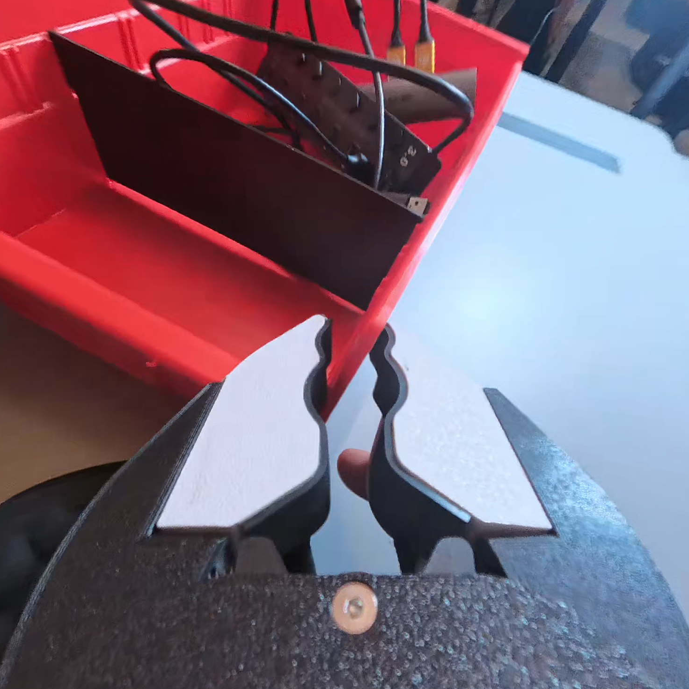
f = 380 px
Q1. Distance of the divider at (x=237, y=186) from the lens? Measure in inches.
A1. approximately 7.6in

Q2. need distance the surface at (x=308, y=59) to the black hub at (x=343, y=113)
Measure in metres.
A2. approximately 0.039m

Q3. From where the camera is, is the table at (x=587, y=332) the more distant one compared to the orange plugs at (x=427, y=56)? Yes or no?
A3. yes

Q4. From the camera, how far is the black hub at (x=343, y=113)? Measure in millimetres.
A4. approximately 222mm

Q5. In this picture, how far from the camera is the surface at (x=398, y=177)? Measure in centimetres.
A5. approximately 22.5cm

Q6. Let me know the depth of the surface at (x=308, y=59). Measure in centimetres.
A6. approximately 22.4cm

